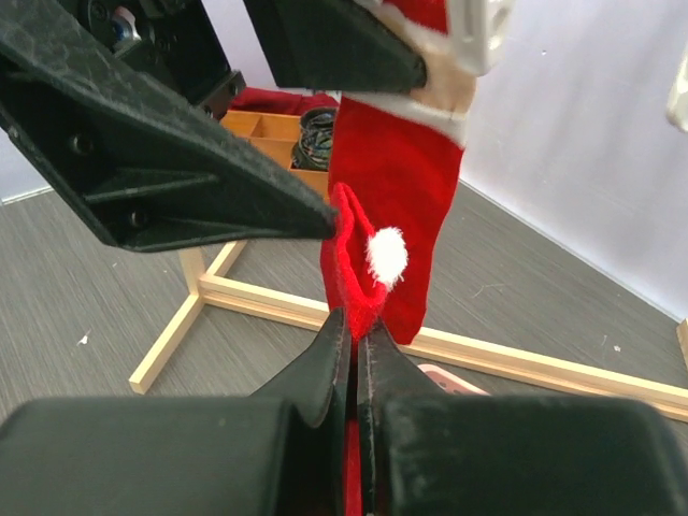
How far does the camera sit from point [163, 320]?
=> around 55.8 cm
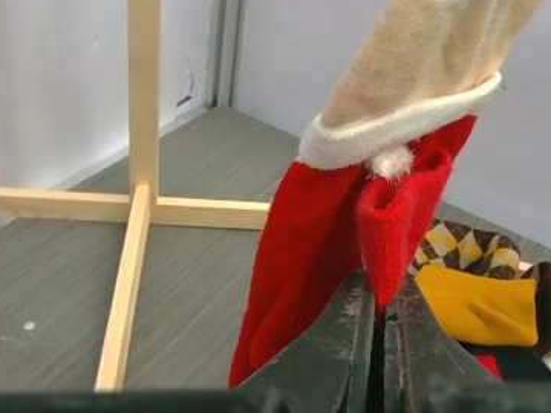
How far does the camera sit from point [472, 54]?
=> around 12.0 cm
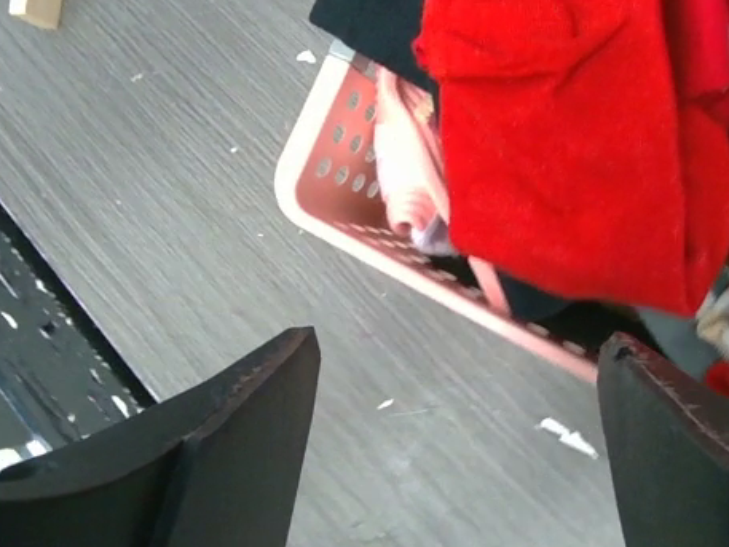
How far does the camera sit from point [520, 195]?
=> around 19.3 cm
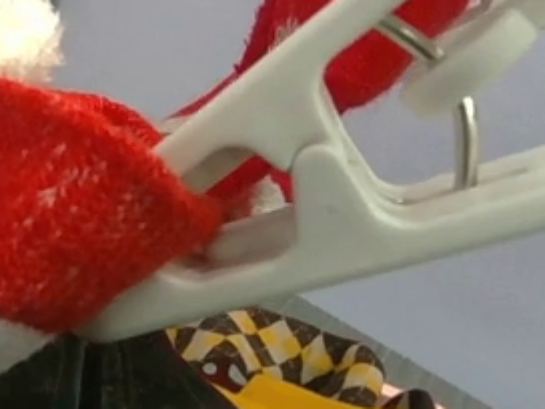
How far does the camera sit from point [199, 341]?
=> around 50.2 cm
